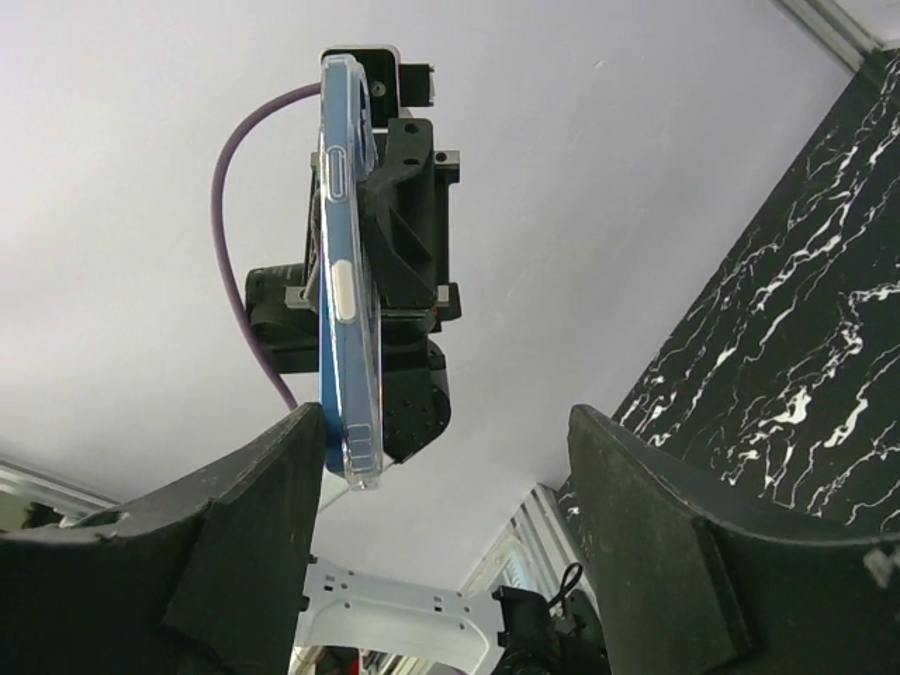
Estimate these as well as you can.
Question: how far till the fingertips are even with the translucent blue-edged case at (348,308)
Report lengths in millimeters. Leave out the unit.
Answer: 29

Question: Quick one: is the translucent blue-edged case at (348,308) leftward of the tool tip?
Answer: Yes

